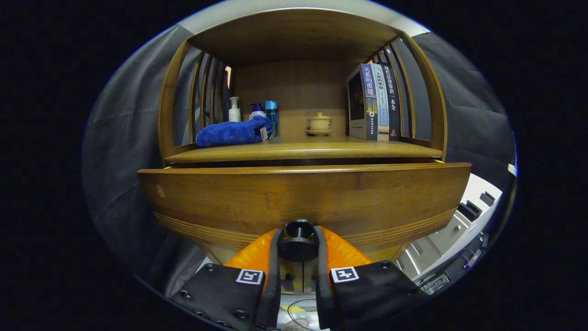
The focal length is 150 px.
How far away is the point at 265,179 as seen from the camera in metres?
0.138

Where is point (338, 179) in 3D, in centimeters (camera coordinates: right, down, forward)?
(3.7, 0.9, 13.5)

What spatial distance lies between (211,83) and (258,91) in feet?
0.647

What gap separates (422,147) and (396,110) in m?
0.148

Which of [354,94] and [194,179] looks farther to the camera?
[354,94]

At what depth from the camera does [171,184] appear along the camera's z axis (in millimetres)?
154

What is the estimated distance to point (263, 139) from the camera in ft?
1.234

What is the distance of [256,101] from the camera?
0.508 meters

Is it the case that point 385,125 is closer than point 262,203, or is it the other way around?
point 262,203

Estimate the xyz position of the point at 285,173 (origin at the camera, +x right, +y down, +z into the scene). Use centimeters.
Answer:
(-1.2, 0.2, 13.5)

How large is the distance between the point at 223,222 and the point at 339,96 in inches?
22.61

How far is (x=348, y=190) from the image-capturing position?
0.139m

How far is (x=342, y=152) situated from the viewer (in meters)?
0.211

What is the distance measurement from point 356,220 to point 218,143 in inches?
13.37

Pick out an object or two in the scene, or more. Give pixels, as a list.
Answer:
- desk [303,149]
- knob [298,228]

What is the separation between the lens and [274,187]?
0.461 feet

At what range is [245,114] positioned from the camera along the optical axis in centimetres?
52.5

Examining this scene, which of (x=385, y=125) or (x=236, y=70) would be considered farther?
(x=236, y=70)
